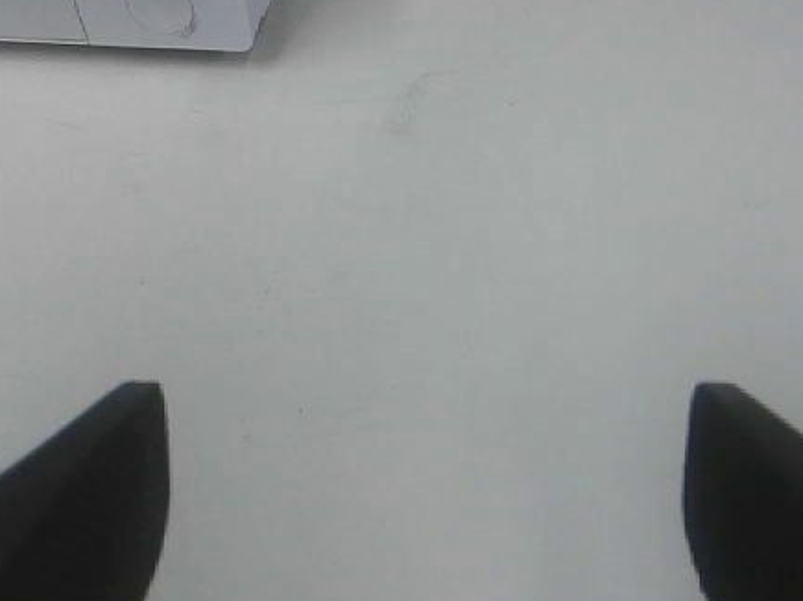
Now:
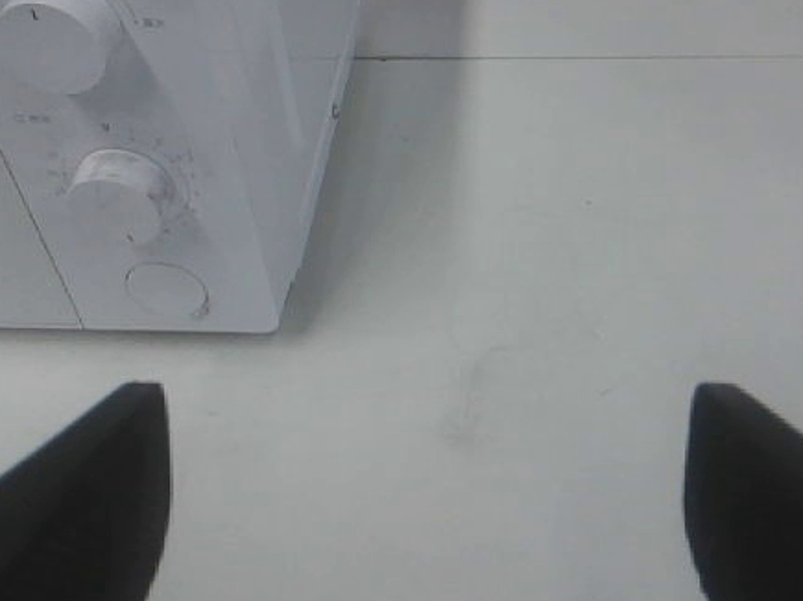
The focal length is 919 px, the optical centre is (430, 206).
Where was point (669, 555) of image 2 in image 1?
[551, 203]
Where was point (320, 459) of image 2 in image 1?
[286, 143]
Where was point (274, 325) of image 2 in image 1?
[248, 44]
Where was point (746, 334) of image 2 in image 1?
[629, 67]
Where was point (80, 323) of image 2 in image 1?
[86, 39]
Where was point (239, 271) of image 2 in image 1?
out of view
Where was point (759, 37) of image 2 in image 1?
out of view
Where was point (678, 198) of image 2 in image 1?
out of view
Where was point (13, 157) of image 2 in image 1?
out of view
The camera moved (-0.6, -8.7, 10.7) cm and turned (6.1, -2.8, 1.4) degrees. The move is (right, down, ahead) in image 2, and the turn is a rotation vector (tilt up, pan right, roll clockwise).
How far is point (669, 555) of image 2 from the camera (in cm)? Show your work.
Match in image 1: (551, 203)
Lens distortion: small
Without the rotation = (551, 203) rotated by (-6.1, 2.8, -1.4) degrees = (599, 298)
Shift in y = 298 - 555 = -257 px
Pixels from centre = 298 - 206 = 92 px
Depth = (focal length · move down - pixels from centre · move ahead) / shift = (919 · (-8.7) - 92 · 10.7) / (-257) = (-7995.3 - 984.4) / (-257) = -8979.7 / (-257) = 34.9 cm
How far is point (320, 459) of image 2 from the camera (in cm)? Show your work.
Match in image 1: (286, 143)
Lens distortion: small
Without the rotation = (286, 143) rotated by (-6.1, 2.8, -1.4) degrees = (332, 244)
Shift in y = 244 - 459 = -215 px
Pixels from centre = 244 - 206 = 38 px
Depth = (focal length · move down - pixels from centre · move ahead) / shift = (919 · (-8.7) - 38 · 10.7) / (-215) = (-7995.3 - 406.6) / (-215) = -8401.9 / (-215) = 39.1 cm
